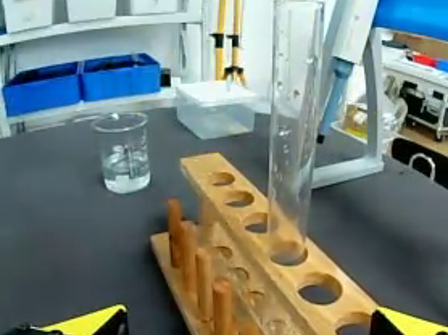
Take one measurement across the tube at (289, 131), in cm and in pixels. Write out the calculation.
Actual size ≈ 2.0 cm
Edges: (271, 131), (316, 133)
Size in the image = √((316 − 271)² + (133 − 131)²) = 45 px
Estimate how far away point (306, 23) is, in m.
0.120
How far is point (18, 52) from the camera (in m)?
1.655
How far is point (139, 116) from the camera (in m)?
0.385
